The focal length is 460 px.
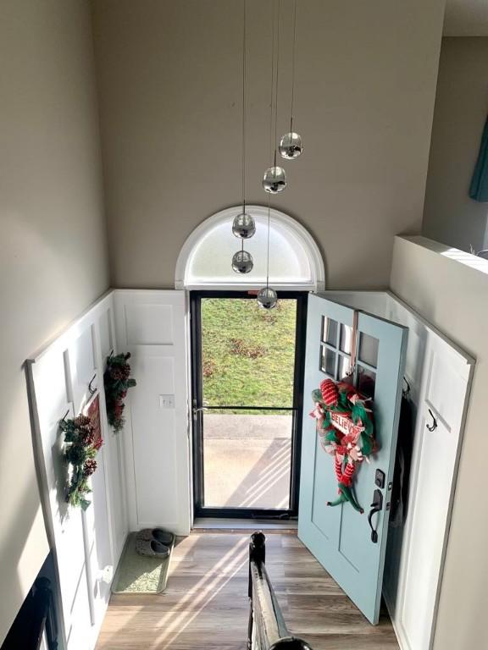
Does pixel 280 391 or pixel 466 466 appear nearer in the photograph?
pixel 466 466

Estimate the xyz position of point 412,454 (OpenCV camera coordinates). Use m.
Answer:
(1.07, 0.82, 2.93)

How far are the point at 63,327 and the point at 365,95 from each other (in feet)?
8.16

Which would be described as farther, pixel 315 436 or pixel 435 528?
pixel 315 436

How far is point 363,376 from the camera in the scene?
10.3 feet

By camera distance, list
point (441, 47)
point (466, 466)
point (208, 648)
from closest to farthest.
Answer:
point (466, 466)
point (208, 648)
point (441, 47)

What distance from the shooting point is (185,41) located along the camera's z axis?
3059 mm

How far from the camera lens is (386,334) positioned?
2791 mm

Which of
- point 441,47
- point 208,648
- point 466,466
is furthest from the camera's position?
point 441,47

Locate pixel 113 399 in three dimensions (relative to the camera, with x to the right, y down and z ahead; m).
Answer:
(-0.93, 0.53, 3.30)

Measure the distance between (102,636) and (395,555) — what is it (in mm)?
2082

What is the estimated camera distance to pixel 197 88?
3133 mm

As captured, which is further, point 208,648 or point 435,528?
point 208,648

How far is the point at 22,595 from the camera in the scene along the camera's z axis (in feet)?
6.29

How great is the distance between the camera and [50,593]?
219 cm

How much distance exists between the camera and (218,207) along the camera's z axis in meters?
3.35

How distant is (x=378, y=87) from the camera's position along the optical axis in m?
3.12

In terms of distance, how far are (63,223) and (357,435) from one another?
2191mm

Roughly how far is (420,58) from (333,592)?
12.6ft

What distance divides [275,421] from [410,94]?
274 cm

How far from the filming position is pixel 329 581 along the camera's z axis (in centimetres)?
357

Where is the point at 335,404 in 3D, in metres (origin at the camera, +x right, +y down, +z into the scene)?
(0.63, 0.55, 3.18)

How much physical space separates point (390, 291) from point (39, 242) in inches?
95.9
